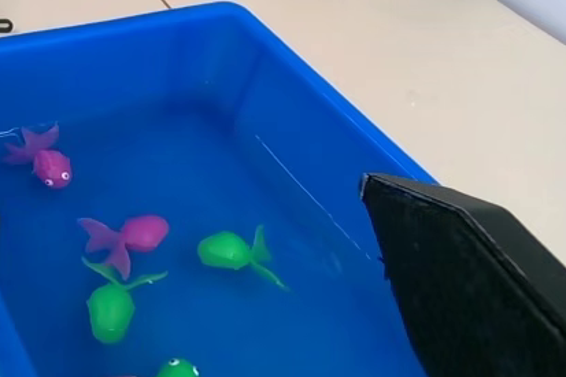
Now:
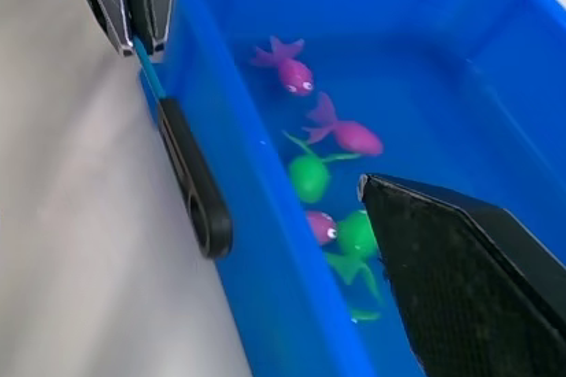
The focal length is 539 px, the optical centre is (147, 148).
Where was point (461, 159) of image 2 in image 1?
[246, 209]
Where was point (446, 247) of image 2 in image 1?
on the gripper
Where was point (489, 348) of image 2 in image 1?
on the gripper
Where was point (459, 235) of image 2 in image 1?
on the gripper
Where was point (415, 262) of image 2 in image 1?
on the gripper
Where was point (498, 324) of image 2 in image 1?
on the gripper
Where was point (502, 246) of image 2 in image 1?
on the gripper
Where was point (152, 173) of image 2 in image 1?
out of view
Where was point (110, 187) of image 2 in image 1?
out of view
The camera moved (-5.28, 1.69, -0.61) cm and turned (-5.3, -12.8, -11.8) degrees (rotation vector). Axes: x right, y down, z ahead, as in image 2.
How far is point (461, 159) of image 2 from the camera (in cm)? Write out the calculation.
In image 1: (246, 209)
Lens distortion: small
Without the rotation = (246, 209) rotated by (5.3, 12.8, 11.8) degrees = (365, 194)
Parallax in x = 365 - 461 = -96 px
Pixels from centre = 365 - 147 = 218 px
Depth = (focal length · move right - pixels from centre · move ahead) / parallax = (539 · (-5.28) - 218 · (-0.61)) / (-96) = (-2845.92 - (-132.98)) / (-96) = -2712.94 / (-96) = 28.3 cm
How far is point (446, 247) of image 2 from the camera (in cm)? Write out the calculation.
In image 1: it moves with the camera, so can't triangulate
Depth ≈ 7.4 cm
